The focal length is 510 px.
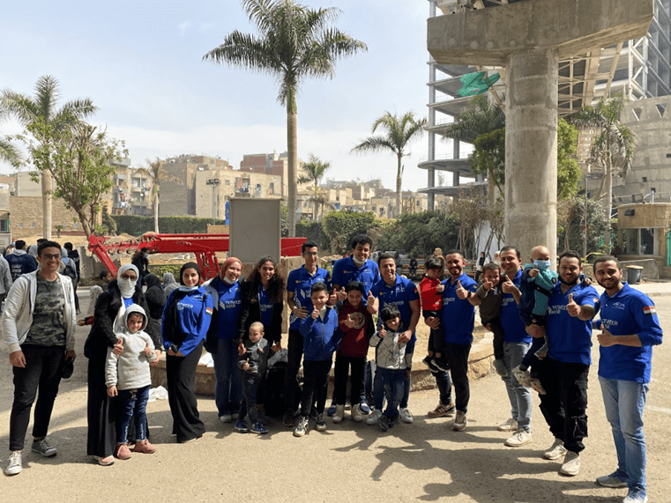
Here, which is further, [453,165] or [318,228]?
[453,165]

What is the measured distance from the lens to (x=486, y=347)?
6.84 m

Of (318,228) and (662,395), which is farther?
(318,228)

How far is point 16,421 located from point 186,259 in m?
27.1

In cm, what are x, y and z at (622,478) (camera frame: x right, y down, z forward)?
(212, 168, 374)

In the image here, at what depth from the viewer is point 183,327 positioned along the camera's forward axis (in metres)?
4.61

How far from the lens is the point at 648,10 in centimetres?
886

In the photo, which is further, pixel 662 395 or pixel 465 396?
pixel 662 395

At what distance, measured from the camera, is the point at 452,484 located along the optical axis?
383cm

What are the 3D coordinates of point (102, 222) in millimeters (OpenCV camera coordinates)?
(-24433, -3051, 53032)

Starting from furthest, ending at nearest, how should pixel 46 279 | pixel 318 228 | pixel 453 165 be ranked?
pixel 453 165 > pixel 318 228 > pixel 46 279

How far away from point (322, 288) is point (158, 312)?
8.34 ft

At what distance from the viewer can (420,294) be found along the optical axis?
17.1 ft

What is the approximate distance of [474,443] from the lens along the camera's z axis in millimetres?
4609

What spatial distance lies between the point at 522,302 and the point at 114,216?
6120 cm

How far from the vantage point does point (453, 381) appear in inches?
196

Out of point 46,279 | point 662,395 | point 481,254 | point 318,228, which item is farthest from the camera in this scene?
point 318,228

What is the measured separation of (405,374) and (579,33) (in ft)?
26.0

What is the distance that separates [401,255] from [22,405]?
24.2 m

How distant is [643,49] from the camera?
59064mm

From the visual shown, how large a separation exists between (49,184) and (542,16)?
21.1 m

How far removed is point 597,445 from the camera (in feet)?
14.8

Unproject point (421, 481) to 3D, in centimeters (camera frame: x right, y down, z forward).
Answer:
(66, 177, 388)
